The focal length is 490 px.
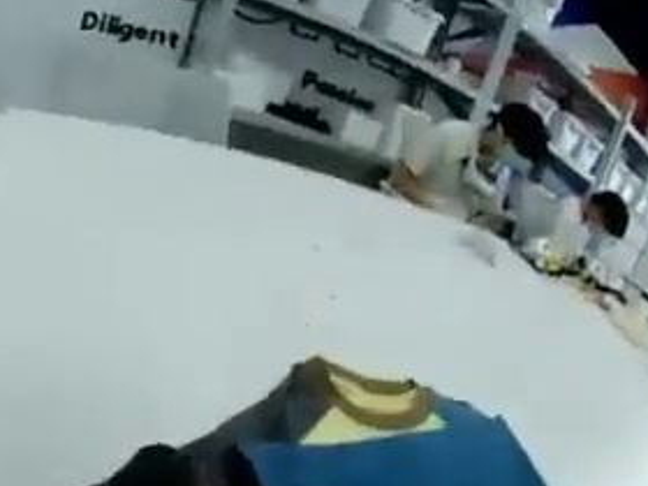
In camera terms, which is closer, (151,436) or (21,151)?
(151,436)

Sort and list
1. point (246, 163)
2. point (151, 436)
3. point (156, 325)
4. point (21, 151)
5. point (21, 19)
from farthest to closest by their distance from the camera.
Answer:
point (21, 19) > point (246, 163) > point (21, 151) > point (156, 325) > point (151, 436)

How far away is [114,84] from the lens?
100.0 centimetres

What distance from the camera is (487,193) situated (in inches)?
73.31

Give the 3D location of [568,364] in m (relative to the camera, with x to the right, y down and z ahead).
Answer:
(0.448, 0.190, 0.785)

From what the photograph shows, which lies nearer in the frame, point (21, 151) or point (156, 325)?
point (156, 325)

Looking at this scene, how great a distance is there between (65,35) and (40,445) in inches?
98.02

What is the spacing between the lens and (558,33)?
3469mm

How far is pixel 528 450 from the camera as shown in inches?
18.49

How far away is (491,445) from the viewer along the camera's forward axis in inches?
17.07

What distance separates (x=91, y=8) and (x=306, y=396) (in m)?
2.466

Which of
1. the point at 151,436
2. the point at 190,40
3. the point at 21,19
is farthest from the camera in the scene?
the point at 190,40

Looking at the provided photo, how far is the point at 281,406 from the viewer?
358mm

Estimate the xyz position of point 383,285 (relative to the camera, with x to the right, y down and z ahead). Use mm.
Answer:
(85, 59, 699)

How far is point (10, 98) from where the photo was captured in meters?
2.087

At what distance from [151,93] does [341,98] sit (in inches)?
81.17

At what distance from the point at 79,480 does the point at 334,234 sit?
628mm

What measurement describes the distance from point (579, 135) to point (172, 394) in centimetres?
358.7

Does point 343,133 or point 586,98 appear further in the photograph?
point 586,98

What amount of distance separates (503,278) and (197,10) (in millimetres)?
2114

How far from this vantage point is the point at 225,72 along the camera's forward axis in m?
2.039

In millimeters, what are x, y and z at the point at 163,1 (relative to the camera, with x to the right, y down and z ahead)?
(-755, -1309, 2279)

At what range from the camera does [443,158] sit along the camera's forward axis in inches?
75.31
